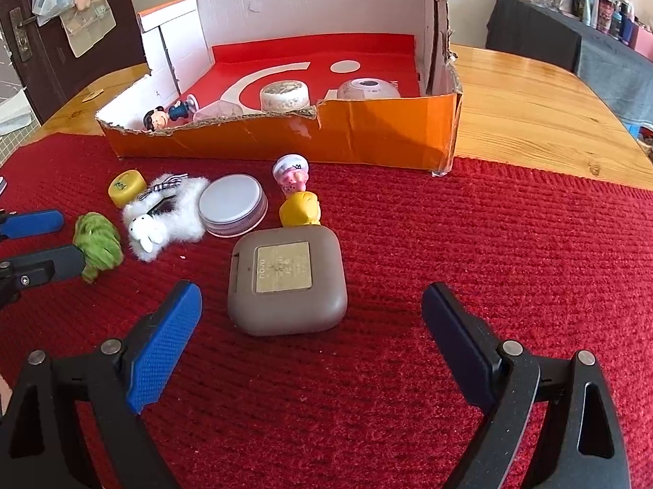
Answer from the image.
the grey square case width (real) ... 1.8 inches
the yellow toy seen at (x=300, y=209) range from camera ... 5.5 inches
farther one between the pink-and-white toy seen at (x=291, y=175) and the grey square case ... the pink-and-white toy
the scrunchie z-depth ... 5.1 inches
